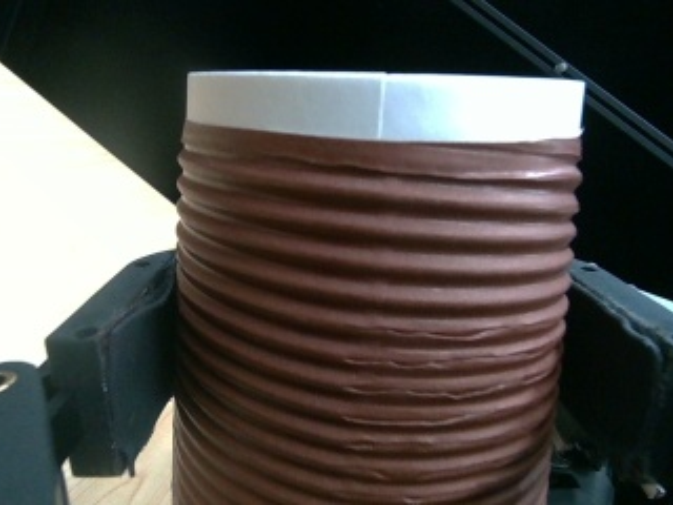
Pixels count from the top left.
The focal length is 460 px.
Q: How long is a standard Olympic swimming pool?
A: A standard Olympic swimming pool is 50 metres long.
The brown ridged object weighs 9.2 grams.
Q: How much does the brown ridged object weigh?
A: It weighs 9.2 grams.
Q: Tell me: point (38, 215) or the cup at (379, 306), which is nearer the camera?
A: the cup at (379, 306)
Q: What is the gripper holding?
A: A brown ridged cup.
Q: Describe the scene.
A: A brown, ridged paper cup with a white band along its top fills the middle of the view, with black gripper fingers on either side. A pale, wood-like surface is visible on the left. The background is mostly dark, with thin dark rods or cables at the upper right.
